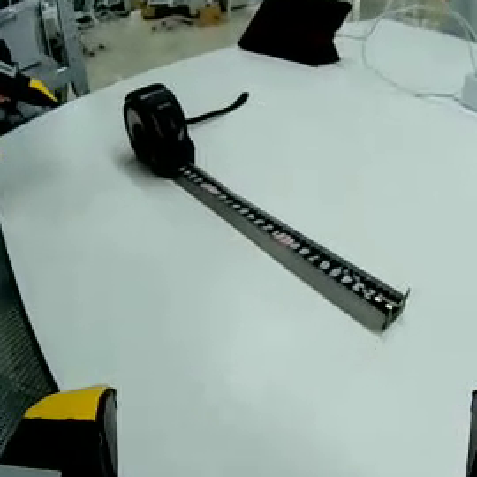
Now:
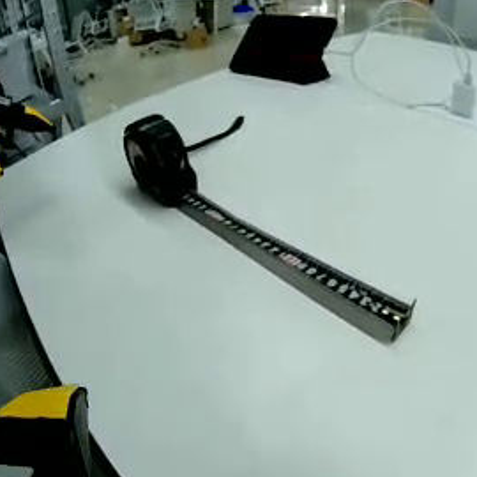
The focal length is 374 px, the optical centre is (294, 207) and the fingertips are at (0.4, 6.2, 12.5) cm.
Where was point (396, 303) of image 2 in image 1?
[390, 291]
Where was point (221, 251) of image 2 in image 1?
[215, 226]
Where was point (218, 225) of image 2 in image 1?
[213, 199]
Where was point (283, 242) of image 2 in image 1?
[277, 220]
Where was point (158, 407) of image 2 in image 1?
[139, 383]
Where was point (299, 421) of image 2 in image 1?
[280, 407]
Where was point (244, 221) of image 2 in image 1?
[239, 197]
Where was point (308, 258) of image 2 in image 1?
[301, 238]
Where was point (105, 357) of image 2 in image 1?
[89, 330]
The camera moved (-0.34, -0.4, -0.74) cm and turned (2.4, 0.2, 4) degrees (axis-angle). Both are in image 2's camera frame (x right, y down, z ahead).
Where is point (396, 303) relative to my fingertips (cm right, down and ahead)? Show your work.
Same point in image 1: (390, 291)
Lens distortion: small
Without the rotation = (390, 291) rotated by (-2.4, -0.2, -4) degrees = (396, 301)
Shift in y = 301 - 303 = -2 px, too small to triangulate
Estimated depth ≈ 24.5 cm
Right of the camera ≈ 7.1 cm
Down from the camera ≈ 6.6 cm
From the fingertips = (right, down, depth) - fingertips = (7.1, 6.6, 24.5) - (0.4, 6.2, 12.5) = (6.7, 0.4, 12.0) cm
Between the fingers? no
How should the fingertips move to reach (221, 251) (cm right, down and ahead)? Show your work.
Same point in image 1: (215, 226)
Lens distortion: small
Without the rotation = (215, 226) rotated by (-2.4, -0.2, -4) degrees = (215, 247)
Shift in x = 215 - 221 = -6 px, too small to triangulate
Estimated depth ≈ 31.7 cm
Right of the camera = (x - centre x) · depth / focal length = (221 - 294) · 31.7 / 374 = -6.2 cm
Down from the camera = (y - centre y) · depth / focal length = (251 - 207) · 31.7 / 374 = 3.7 cm
From the fingertips = (right, down, depth) - fingertips = (-6.2, 3.7, 31.7) - (0.4, 6.2, 12.5) = (-6.6, -2.5, 19.2) cm
Between the fingers? no
